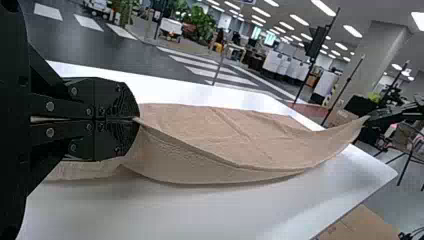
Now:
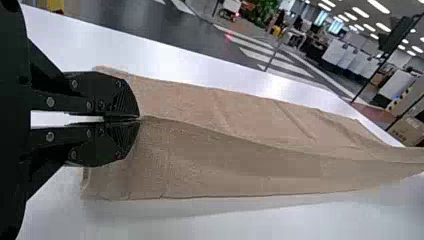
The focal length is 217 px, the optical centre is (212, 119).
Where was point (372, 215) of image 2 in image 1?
[302, 191]
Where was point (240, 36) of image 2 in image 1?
[184, 55]
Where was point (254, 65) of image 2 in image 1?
[202, 81]
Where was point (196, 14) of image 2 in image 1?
[138, 39]
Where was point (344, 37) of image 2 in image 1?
[277, 47]
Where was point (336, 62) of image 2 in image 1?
[275, 70]
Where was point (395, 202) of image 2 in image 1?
[322, 177]
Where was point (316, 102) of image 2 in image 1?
[253, 105]
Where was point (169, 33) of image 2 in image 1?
[111, 59]
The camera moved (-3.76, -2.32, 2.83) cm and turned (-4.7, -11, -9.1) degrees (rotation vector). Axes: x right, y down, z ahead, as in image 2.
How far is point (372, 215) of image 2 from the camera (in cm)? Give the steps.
In image 1: (302, 191)
Lens distortion: small
Corrected for the turn = (302, 191) rotated by (4.7, 11, 9.1) degrees = (339, 195)
Shift in x = 339 - 372 = -33 px
Pixels from centre = 339 - 212 = 127 px
Depth = (focal length * move right - pixels from centre * move ahead) / shift = (217 * (-3.76) - 127 * 2.83) / (-33) = (-815.92 - 359.41) / (-33) = -1175.33 / (-33) = 35.6 cm
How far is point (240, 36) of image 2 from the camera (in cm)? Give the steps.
In image 1: (184, 55)
Lens distortion: small
Corrected for the turn = (184, 55) rotated by (4.7, 11, 9.1) degrees = (238, 35)
Shift in x = 238 - 240 = -2 px, too small to triangulate
Depth ~ 632.7 cm
